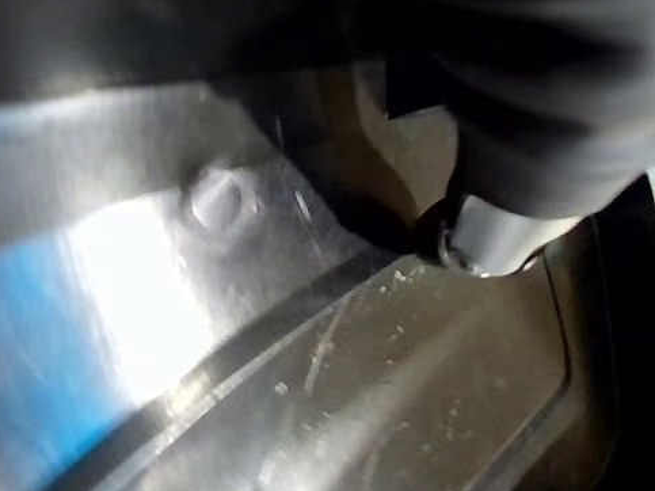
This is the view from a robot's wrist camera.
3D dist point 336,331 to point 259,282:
1.7 cm
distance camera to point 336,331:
7.1 cm
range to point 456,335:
11.8 cm
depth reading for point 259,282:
7.5 cm
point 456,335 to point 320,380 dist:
6.1 cm
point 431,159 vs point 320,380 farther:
Point 431,159
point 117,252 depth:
7.1 cm
